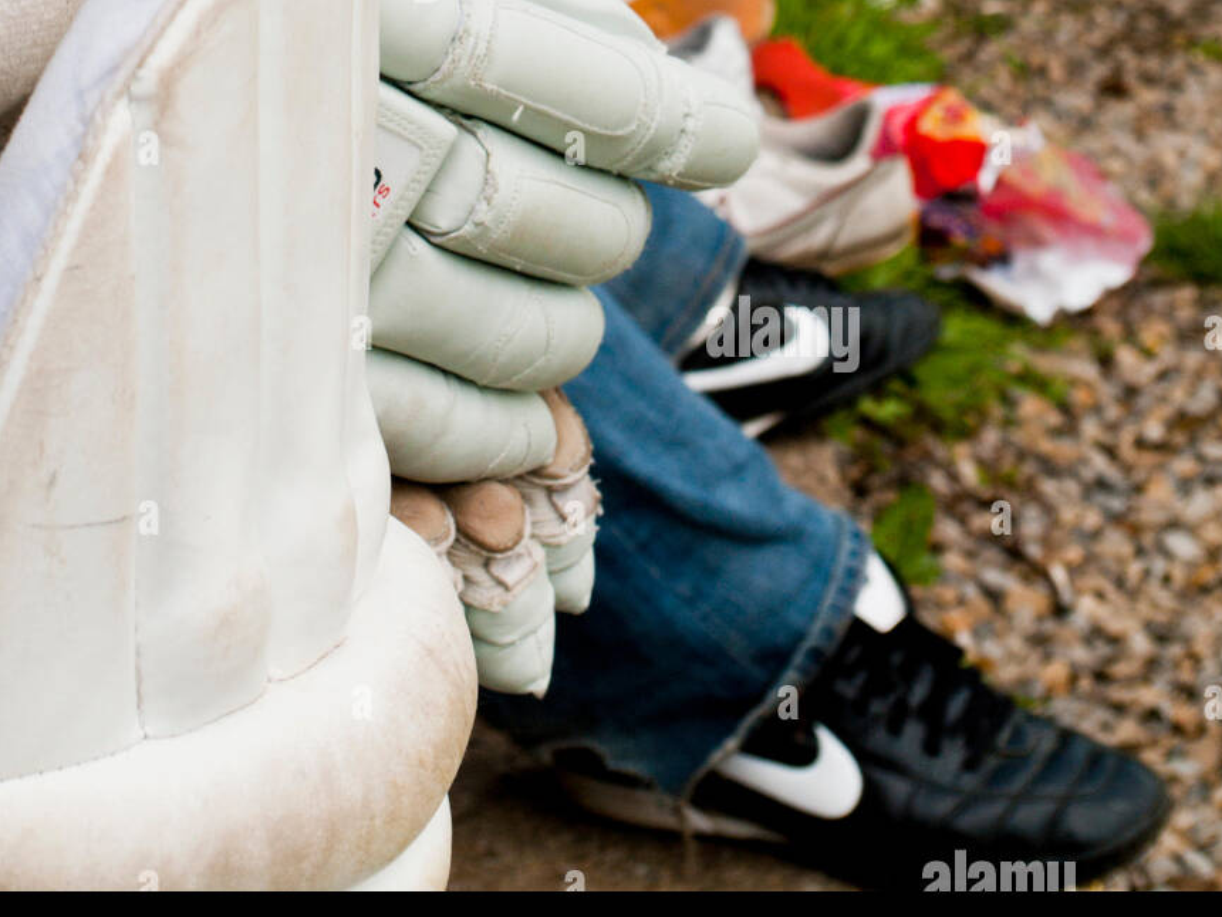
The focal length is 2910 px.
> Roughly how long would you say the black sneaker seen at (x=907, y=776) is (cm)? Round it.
28 cm
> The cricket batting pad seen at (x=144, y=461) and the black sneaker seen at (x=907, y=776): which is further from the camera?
The black sneaker
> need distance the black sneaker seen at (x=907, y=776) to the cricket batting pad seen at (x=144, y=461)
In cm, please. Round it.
63 cm
